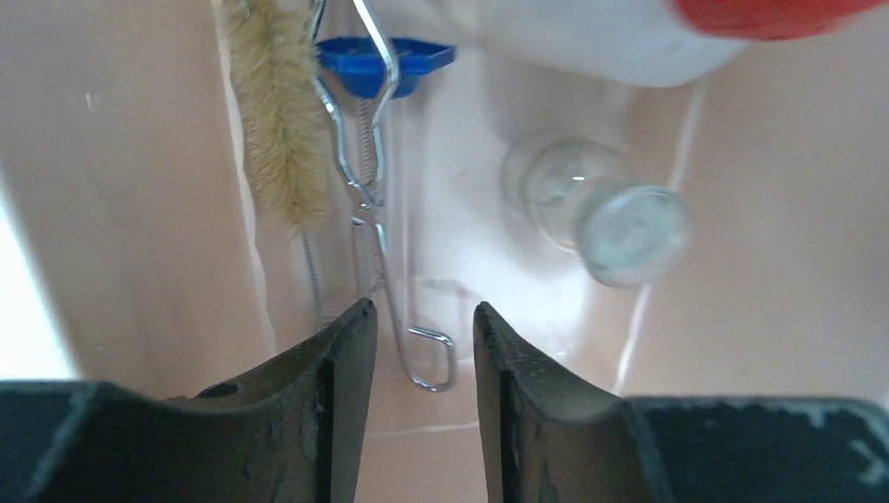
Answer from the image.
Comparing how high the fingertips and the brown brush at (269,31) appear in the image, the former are lower.
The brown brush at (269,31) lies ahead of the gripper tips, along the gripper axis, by 0.064 m.
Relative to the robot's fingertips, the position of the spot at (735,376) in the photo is lower.
